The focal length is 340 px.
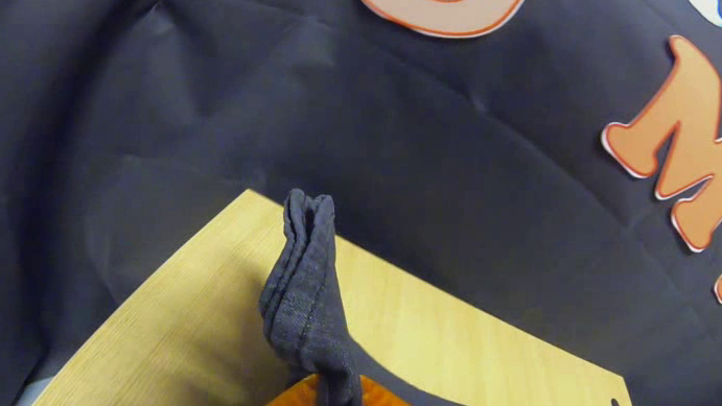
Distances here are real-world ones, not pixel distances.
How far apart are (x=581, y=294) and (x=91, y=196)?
0.967 m

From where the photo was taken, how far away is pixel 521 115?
1.398 ft

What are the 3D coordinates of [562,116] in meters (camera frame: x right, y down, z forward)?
(0.289, -0.150, 0.405)

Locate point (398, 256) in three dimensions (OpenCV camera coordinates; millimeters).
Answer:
(69, 109, 600)

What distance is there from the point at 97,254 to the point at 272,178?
45.6cm

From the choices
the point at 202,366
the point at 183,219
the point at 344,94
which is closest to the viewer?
the point at 202,366

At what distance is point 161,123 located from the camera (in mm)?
517

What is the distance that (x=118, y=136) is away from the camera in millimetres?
489

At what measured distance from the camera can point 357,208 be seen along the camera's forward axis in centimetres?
57.7

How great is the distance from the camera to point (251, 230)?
1.550 feet

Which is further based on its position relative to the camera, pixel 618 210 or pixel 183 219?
pixel 183 219

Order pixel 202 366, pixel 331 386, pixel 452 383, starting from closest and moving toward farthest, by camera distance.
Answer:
pixel 331 386 → pixel 202 366 → pixel 452 383

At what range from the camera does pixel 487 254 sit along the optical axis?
54.5 centimetres

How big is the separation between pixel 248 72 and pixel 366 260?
1.358ft

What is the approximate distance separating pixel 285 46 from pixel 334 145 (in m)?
0.202

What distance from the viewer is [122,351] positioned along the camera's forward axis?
0.702 feet

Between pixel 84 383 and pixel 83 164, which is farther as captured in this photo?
pixel 83 164

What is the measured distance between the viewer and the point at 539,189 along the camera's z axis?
469 mm

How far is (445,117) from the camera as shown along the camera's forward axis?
463mm

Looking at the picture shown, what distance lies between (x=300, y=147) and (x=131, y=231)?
0.426m

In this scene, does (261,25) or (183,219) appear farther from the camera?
(183,219)

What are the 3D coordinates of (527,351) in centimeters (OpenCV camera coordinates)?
(32.9, 31.2, 52.9)

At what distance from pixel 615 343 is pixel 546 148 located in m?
0.494
